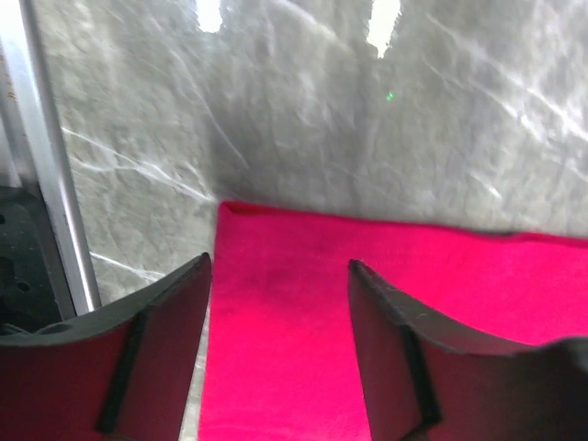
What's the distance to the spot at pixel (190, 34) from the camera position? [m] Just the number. 0.121
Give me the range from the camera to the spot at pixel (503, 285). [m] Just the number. 0.176
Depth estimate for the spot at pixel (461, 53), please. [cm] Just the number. 12.2
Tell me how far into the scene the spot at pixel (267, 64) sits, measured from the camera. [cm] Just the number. 12.6
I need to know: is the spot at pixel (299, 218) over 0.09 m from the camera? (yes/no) Yes
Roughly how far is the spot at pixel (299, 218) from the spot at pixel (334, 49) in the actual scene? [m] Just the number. 0.069
